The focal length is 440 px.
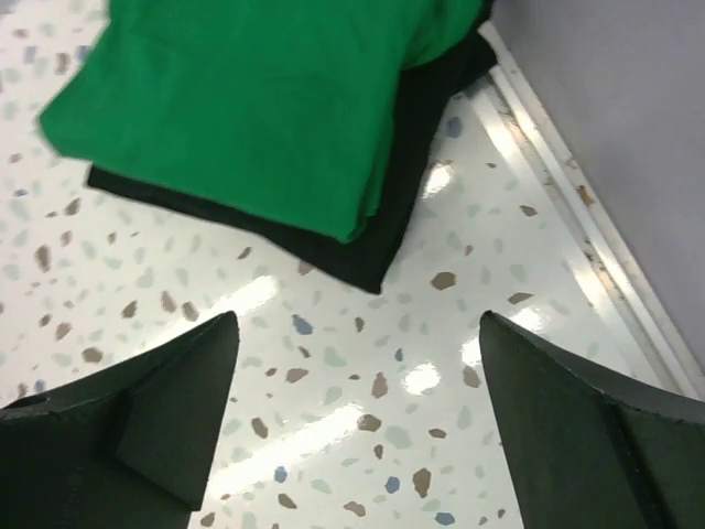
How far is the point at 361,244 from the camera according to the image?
11.25 inches

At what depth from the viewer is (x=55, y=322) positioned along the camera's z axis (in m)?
0.407

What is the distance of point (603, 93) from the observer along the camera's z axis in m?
0.241

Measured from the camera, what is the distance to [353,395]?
0.365 meters

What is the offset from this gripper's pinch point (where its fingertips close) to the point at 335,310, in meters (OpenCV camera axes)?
(-0.020, 0.014, 0.211)

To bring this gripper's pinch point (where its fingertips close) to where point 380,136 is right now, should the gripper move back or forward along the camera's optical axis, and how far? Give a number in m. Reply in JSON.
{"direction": "forward", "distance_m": 0.095}

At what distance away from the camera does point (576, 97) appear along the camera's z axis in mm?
269

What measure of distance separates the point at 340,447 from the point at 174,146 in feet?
0.889

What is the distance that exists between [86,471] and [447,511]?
360mm

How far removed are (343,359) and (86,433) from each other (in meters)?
0.302

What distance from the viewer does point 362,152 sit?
0.243m

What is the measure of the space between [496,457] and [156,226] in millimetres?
348

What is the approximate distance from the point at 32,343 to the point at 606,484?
49.7 cm

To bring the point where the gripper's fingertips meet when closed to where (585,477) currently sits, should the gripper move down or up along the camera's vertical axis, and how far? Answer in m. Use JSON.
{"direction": "down", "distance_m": 0.020}

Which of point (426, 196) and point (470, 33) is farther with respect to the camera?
point (426, 196)

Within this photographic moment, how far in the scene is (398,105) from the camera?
0.911 feet

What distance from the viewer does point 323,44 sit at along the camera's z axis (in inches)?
9.70

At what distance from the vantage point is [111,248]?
389 millimetres

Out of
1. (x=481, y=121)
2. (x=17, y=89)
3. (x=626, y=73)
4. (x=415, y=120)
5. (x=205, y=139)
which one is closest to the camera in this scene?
(x=626, y=73)

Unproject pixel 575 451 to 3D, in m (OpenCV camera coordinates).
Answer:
(0.041, 0.035, 0.083)

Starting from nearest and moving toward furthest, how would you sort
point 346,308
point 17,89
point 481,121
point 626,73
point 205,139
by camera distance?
point 626,73 → point 205,139 → point 481,121 → point 346,308 → point 17,89

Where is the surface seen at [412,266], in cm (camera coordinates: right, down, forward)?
(4.1, -0.4, 34.6)

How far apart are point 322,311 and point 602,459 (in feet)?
0.978

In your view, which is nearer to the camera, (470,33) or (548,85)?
(470,33)

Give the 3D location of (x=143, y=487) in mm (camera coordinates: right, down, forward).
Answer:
(-43, 43, 85)

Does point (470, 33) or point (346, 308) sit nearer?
point (470, 33)

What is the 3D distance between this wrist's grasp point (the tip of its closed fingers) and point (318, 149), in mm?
133
